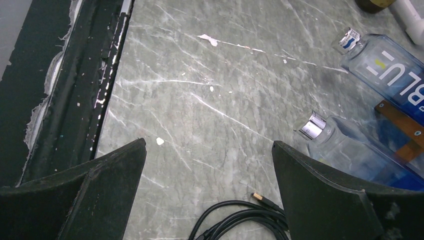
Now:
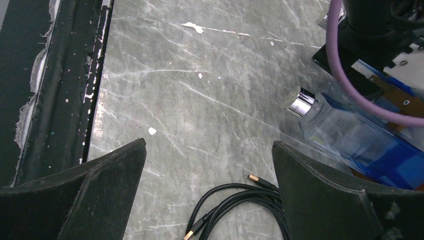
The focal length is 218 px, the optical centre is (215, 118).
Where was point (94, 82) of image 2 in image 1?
[106, 87]
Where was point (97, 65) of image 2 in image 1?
[111, 71]
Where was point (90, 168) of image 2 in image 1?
on the gripper
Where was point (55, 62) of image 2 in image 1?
[70, 65]
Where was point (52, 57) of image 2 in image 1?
[68, 60]
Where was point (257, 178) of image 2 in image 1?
[260, 197]
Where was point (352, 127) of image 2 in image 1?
[361, 155]
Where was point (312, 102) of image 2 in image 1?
[323, 126]
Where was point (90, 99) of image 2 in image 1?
[101, 104]
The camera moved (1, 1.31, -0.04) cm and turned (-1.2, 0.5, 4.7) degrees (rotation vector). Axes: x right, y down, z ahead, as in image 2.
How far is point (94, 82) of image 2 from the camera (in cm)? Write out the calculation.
Match in image 1: (106, 87)
Lens distortion: small
Corrected for the turn = (106, 87) rotated by (1.2, -0.5, -4.7) degrees = (101, 91)
Parallax in y = 91 − 82 = 9 px, too small to triangulate
Estimated depth ≈ 28.4 cm
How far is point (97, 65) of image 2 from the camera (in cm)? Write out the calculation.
Match in image 1: (111, 71)
Lens distortion: small
Corrected for the turn = (111, 71) rotated by (1.2, -0.5, -4.7) degrees = (104, 75)
Parallax in y = 75 − 65 = 10 px
Pixels from centre = 75 − 118 = -43 px
Depth = (focal length × move down − pixels from centre × move ahead) / parallax = (218 × 1.31 − (-43) × (-0.04)) / 10 = (285.58 − 1.72) / 10 = 283.86 / 10 = 28.4 cm
